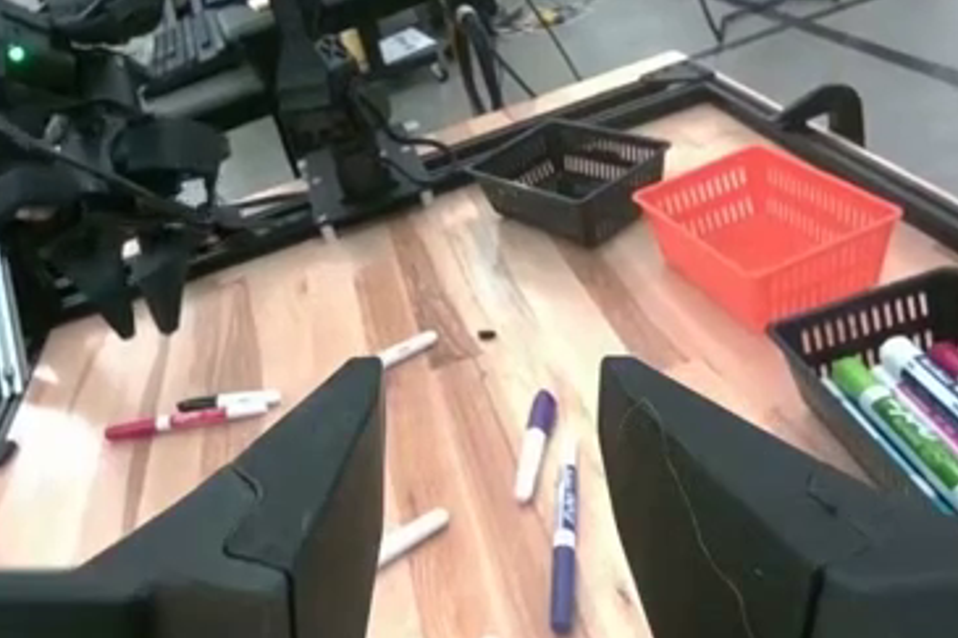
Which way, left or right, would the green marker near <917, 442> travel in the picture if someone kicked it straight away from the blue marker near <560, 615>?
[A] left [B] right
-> [B]
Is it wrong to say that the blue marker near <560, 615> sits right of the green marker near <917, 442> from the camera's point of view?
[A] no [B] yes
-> [B]
